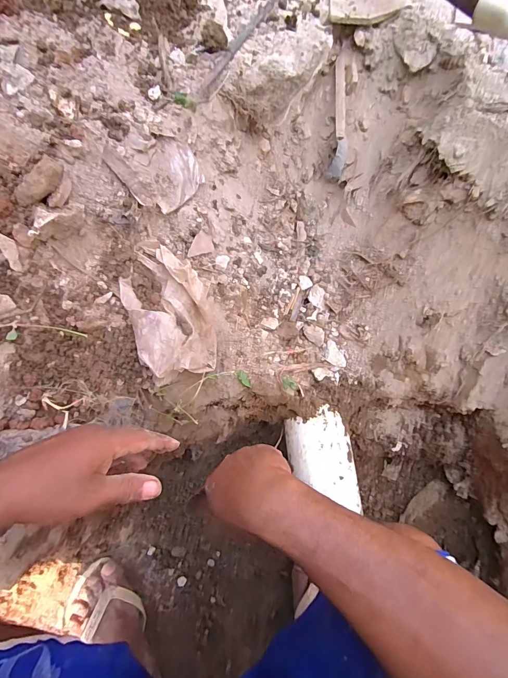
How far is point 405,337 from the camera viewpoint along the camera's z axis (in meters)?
0.584

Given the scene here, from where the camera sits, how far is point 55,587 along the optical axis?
1.846 feet

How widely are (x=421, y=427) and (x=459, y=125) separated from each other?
510 millimetres

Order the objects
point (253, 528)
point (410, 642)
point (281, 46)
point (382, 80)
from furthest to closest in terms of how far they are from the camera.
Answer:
point (382, 80)
point (281, 46)
point (253, 528)
point (410, 642)

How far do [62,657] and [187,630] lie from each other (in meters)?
0.376

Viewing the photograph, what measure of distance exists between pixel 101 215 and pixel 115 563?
57.9 centimetres

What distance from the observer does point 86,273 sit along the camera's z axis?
457 millimetres

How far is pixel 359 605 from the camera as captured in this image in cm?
24.8

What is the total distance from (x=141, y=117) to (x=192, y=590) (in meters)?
0.794

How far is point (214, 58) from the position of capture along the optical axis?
0.491 meters

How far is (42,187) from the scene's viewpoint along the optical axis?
39.7 cm

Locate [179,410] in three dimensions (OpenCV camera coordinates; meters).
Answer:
(-0.110, 0.105, 0.514)

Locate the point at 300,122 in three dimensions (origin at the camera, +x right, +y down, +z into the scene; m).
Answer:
(0.076, -0.355, 0.573)

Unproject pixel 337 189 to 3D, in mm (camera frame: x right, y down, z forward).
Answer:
(146, -260, 608)

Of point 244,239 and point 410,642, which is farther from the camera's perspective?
point 244,239

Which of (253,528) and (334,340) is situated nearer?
(253,528)

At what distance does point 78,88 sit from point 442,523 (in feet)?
3.169

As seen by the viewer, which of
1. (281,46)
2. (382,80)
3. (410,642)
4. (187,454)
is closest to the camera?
(410,642)

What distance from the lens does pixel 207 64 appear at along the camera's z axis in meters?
0.490

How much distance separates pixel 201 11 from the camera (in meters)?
0.511

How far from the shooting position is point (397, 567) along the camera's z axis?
257mm

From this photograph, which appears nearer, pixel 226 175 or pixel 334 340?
pixel 226 175

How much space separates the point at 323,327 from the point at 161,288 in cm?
28.9
